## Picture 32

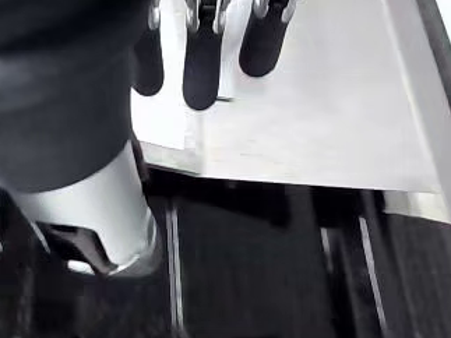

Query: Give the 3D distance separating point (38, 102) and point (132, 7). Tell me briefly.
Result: The actual distance between point (38, 102) and point (132, 7) is close to 1.9 centimetres.
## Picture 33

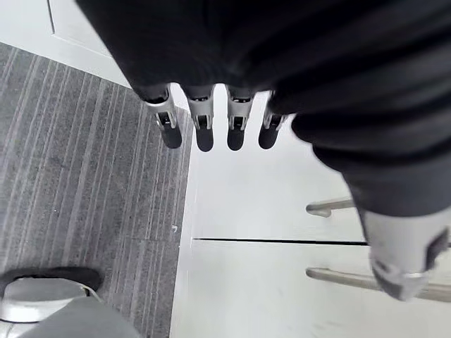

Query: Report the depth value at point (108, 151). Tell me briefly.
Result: The estimated depth of point (108, 151) from the camera is 57.6 centimetres.
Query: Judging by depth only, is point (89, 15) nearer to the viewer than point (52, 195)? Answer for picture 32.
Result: Yes.
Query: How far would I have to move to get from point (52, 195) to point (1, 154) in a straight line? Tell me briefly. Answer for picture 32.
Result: The distance from point (52, 195) to point (1, 154) is 1.5 centimetres.
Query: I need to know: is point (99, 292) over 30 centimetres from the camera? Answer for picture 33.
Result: Yes.
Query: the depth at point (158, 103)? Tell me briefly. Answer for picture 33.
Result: Seen from the camera, point (158, 103) lies at a depth of 11.5 centimetres.
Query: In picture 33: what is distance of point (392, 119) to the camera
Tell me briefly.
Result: The range from the camera to point (392, 119) is 5.3 centimetres.
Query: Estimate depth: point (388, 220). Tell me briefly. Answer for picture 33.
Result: From where the picture was taken, point (388, 220) is about 7.2 centimetres away.
